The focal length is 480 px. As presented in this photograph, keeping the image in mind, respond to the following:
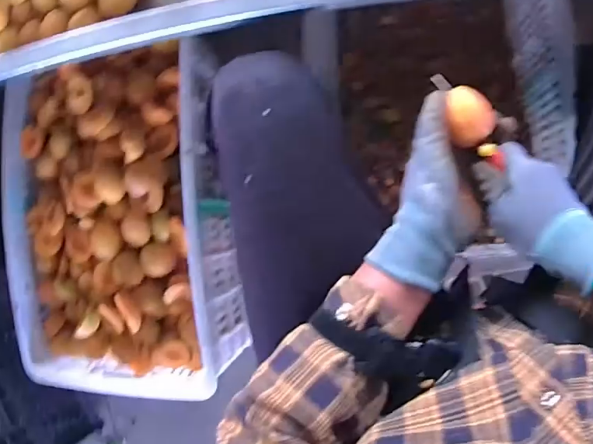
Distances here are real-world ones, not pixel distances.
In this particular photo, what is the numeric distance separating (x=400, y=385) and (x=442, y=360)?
41 millimetres

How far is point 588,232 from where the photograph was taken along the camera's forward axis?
326 millimetres

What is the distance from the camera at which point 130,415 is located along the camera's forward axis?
0.952 metres

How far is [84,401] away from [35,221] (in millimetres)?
444

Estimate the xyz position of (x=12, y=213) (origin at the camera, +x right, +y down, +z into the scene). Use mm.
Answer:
(-473, 7, 689)

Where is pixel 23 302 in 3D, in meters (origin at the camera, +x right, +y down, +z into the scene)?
(-0.453, 0.146, 0.685)

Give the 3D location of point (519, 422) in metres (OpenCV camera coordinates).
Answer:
(0.130, 0.133, 0.259)

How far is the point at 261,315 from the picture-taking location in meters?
0.433

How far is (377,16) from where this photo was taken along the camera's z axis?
0.815m

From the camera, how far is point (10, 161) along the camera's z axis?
2.257ft

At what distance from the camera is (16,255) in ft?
2.247

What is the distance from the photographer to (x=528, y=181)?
0.355 metres

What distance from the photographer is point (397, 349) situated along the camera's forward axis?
36.2 centimetres

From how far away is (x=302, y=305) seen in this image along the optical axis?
1.322 ft
